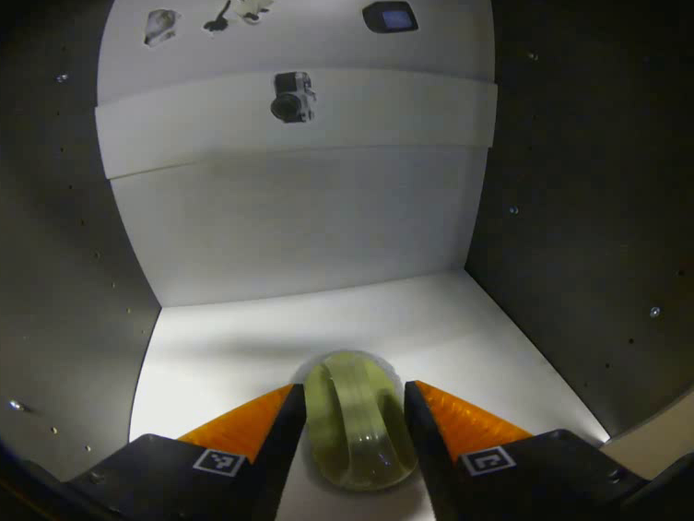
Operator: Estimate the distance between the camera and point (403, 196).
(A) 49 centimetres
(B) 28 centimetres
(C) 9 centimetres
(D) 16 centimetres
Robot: (B) 28 centimetres
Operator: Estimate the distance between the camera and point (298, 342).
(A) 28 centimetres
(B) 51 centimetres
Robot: (A) 28 centimetres
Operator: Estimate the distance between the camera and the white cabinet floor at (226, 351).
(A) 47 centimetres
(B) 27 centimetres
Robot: (B) 27 centimetres
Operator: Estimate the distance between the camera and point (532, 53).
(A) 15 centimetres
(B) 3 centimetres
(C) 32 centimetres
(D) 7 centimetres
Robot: (A) 15 centimetres
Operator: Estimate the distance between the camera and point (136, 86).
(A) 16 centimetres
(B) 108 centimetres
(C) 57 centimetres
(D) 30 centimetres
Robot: (A) 16 centimetres
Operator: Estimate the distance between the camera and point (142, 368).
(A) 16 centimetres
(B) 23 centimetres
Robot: (B) 23 centimetres
